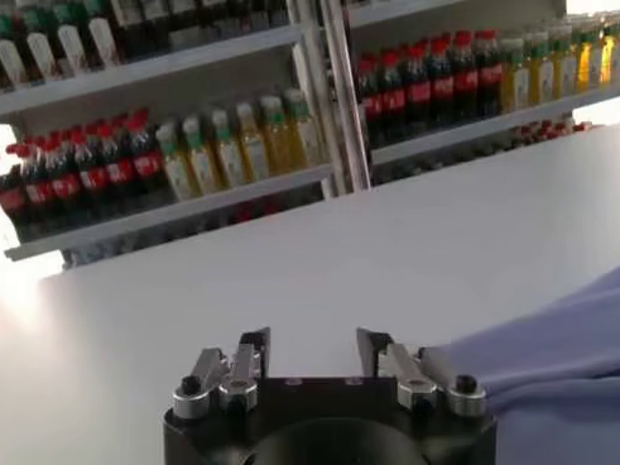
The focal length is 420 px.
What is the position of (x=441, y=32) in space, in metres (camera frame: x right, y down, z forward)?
(0.446, -0.680, 1.430)

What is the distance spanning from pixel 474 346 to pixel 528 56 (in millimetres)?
1188

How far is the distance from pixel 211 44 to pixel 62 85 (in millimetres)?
372

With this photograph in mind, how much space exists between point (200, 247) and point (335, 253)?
7.96 inches

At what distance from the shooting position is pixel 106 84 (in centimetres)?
99.5

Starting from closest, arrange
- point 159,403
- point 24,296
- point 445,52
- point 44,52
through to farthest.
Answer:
point 159,403
point 24,296
point 44,52
point 445,52

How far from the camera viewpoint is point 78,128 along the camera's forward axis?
1.140 meters

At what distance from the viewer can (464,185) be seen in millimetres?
567

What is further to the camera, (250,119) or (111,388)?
(250,119)

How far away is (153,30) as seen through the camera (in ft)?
3.307

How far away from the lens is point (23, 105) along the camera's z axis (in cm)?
96.8

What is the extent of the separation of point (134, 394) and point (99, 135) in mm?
919

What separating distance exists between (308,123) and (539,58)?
679 mm

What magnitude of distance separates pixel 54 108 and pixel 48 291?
981mm

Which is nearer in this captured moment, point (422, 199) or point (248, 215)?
point (422, 199)

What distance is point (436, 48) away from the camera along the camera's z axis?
1149mm

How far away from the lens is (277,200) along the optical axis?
1.341 metres

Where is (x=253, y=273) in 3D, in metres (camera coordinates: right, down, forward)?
(-0.063, 0.045, 0.456)

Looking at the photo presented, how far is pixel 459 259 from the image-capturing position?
0.396m

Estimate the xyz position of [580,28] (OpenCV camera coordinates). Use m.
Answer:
(0.753, -0.568, 1.183)

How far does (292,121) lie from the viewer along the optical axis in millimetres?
1130

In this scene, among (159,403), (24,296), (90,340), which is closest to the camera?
(159,403)

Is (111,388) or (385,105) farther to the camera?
(385,105)
